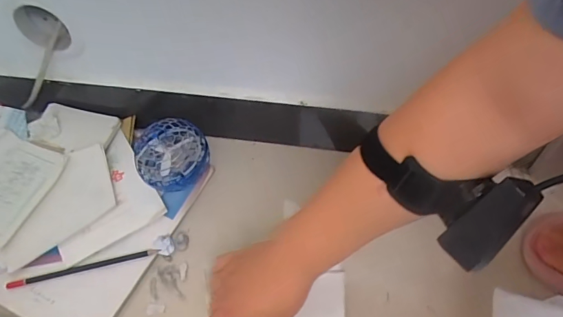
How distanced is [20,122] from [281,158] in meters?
0.37

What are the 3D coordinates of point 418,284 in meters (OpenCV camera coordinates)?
(0.157, 0.145, 0.478)

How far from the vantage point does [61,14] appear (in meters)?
0.48

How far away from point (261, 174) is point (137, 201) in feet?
0.55

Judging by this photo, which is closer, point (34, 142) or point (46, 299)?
point (46, 299)

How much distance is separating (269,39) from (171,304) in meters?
0.31

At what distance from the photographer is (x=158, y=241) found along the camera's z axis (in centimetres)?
50.7

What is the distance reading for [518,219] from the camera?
0.28 metres

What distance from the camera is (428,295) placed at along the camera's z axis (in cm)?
47.2

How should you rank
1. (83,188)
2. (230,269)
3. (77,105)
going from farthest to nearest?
(77,105) > (83,188) > (230,269)

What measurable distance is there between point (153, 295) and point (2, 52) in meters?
0.38

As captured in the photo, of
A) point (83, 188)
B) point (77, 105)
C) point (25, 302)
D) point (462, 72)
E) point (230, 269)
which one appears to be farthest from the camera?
point (77, 105)

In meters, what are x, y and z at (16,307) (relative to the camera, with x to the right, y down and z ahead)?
(-0.295, 0.165, 0.463)

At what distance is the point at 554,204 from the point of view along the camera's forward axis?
56.2cm

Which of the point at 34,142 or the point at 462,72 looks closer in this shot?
the point at 462,72

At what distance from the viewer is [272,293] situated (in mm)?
370

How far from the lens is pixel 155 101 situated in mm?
579

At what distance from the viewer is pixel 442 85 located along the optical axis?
0.886ft

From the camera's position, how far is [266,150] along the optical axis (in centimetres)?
60.5

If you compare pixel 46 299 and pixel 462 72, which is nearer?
pixel 462 72

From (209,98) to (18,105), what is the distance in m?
0.30

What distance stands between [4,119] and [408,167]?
0.55m

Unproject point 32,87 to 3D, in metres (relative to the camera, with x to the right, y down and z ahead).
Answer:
(-0.352, -0.100, 0.587)
